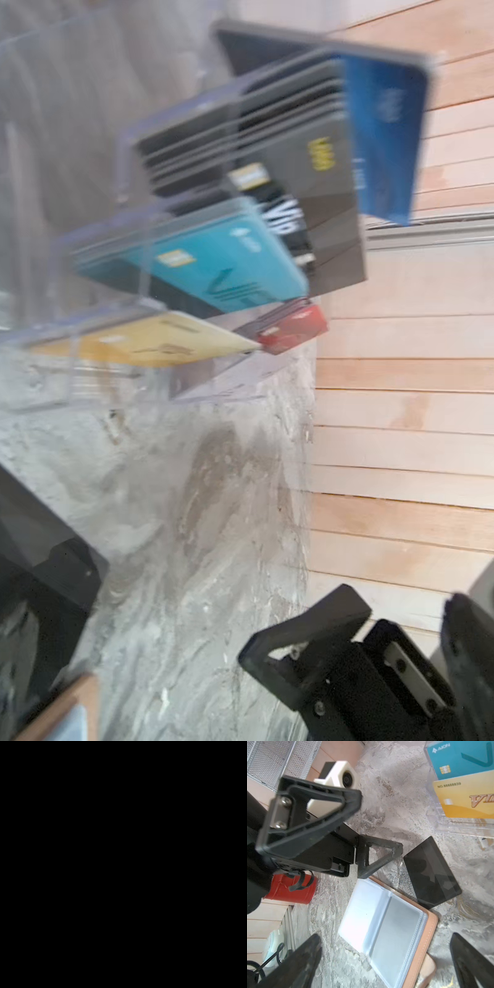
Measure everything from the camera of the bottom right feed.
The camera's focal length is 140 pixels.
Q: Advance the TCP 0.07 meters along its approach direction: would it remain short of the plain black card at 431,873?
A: yes
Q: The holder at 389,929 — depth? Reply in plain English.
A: Estimated at 0.188 meters.
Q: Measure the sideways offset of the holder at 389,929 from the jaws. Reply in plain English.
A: It comes to 0.008 meters right.
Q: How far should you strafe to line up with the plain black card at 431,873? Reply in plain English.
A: About 0.063 meters right, I think.
